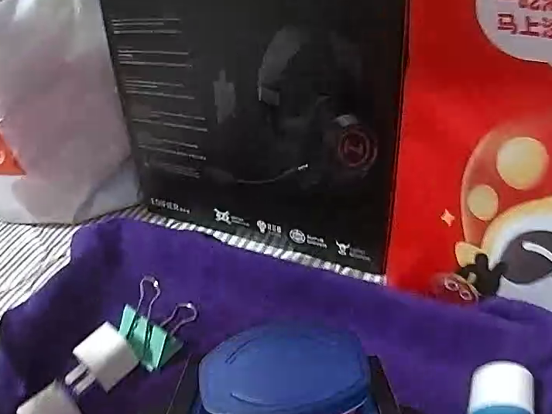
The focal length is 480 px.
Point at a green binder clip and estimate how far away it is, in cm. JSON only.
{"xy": [152, 341], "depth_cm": 27.7}
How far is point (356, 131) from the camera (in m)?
0.268
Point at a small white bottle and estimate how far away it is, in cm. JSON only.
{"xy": [500, 393], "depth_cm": 21.5}
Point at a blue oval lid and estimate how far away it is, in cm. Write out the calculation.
Position in the image: (281, 376)
Opposite edges: (199, 389), (368, 361)
Apparent size = sqrt((368 - 199)^2 + (389 - 361)^2) = 171 px
Real size: about 3.7 cm
Depth = focal length * real size / apparent size = 480 * 3.7 / 171 = 10.4 cm
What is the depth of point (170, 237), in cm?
32.3
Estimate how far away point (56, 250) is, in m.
0.378
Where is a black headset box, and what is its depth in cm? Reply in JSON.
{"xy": [255, 37], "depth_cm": 25.5}
